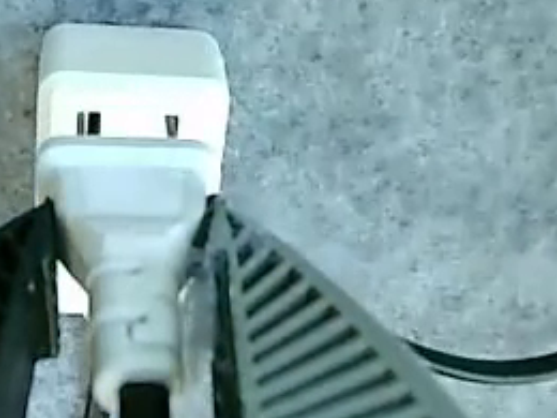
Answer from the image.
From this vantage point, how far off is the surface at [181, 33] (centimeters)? ~15.6 centimeters
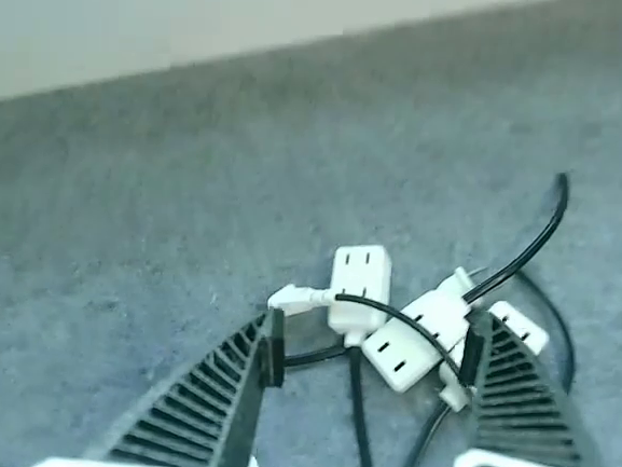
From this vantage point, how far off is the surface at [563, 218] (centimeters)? ~26.7 centimeters
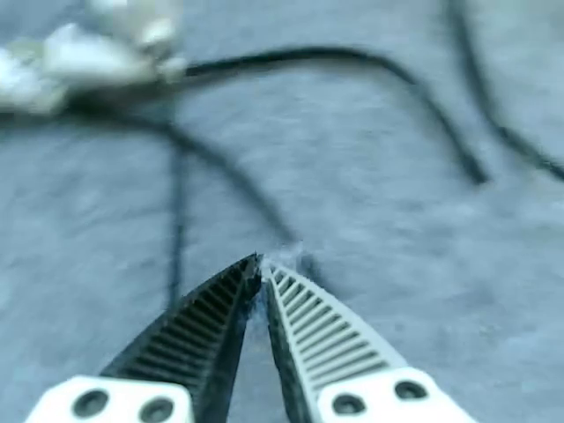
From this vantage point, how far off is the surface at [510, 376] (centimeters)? ~12.7 centimeters
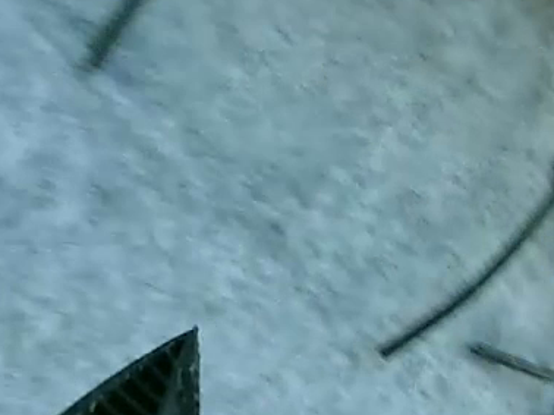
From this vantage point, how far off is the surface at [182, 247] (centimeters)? ~16.4 centimeters
